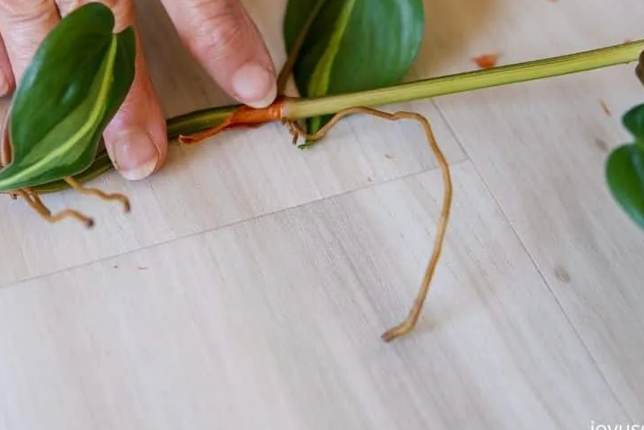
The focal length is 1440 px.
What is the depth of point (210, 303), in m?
0.391
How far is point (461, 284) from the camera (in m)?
0.395
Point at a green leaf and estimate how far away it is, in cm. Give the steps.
Position in the image: (66, 99)
Opposite edges: (17, 190), (111, 12)
Span in the image = sqrt((111 - 17)^2 + (190 - 12)^2) = 201 px
Physical span: about 5.1 cm
Distance = focal length * physical span / span in the image = 1440 * 5.1 / 201 = 36.5 cm
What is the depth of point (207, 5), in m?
0.413
